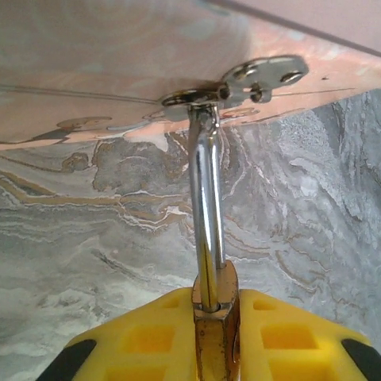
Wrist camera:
**What's the depth of the shackle at (208,206) in this frame? [cm]**
6.9 centimeters

**What depth would a depth sensor at the camera report for the spot at (271,264)? [cm]**
17.8 centimeters

**The spot at (272,293) or the spot at (189,335), farther from camera?**
the spot at (272,293)

**Please estimate how far the shackle at (208,206) lies from the spot at (15,361). [cm]**
7.7 centimeters

**What's the camera's distance to the spot at (35,209)? [cm]**
10.3 centimeters

**Of the spot at (15,361) and the spot at (305,338), which has the smaller depth?**
the spot at (305,338)

**Is the spot at (81,157) less than 7 centimeters out from the lens? Yes or no?**
no

